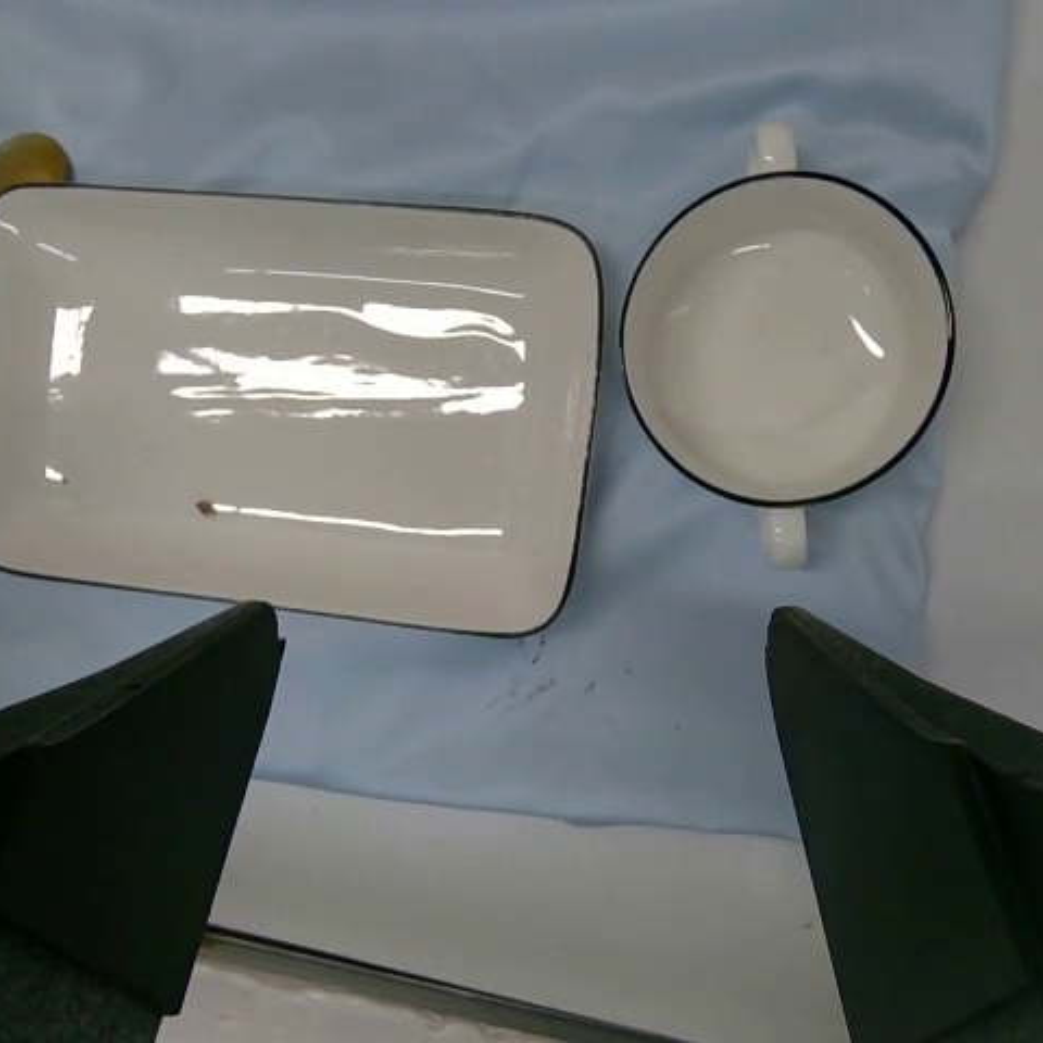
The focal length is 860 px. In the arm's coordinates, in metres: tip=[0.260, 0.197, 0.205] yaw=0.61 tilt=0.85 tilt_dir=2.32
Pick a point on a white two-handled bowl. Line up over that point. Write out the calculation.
White two-handled bowl: at (787, 337)
Spot straight below the gripper: (613, 548)
Error right in the image ≈ 0.064 m
Error up in the image ≈ 0.078 m
Image right, in the arm's axes = (cos(yaw), sin(yaw)) = (cos(0.61), sin(0.61)) = (0.820, 0.573)
Image up, in the arm's axes = (-sin(yaw), cos(yaw)) = (-0.573, 0.820)
Move = error right × image right + error up × image up = 0.064 × (0.820, 0.573) + 0.078 × (-0.573, 0.820) = (0.008, 0.101) m
New position = tip + move = (0.260, 0.197) + (0.008, 0.101) = (0.268, 0.298) m
Length of the move = √(0.008² + 0.101²) = 0.101 m
Lined up to begin with (within 0.02 m)? 0.101 ≥ 0.02, so no
